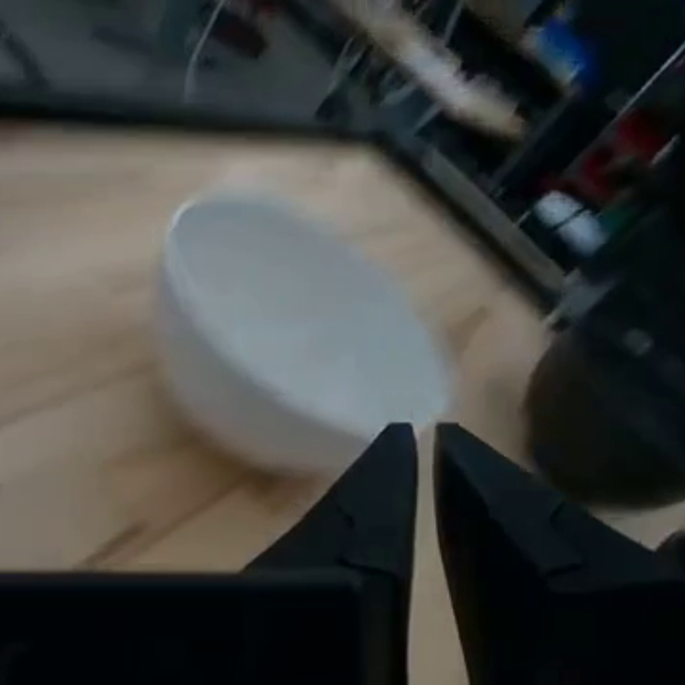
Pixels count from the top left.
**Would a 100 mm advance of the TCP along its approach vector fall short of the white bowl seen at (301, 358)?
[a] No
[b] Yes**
[b] Yes

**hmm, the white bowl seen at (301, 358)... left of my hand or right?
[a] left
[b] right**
[a] left

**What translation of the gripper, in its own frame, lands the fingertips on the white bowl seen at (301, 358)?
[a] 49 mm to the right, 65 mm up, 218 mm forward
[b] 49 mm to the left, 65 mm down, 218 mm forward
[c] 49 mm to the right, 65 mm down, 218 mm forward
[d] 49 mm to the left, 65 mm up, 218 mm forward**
[b] 49 mm to the left, 65 mm down, 218 mm forward

